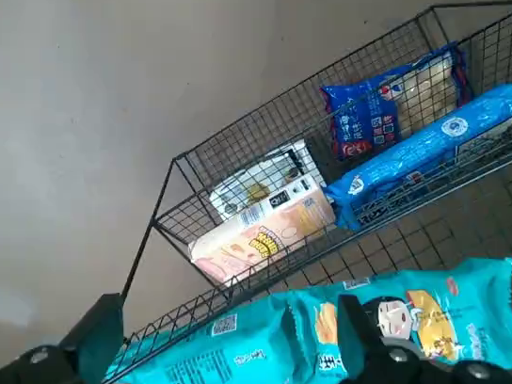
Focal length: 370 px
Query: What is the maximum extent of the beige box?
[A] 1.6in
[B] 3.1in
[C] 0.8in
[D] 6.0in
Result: D
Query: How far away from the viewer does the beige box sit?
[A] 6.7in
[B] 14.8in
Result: B
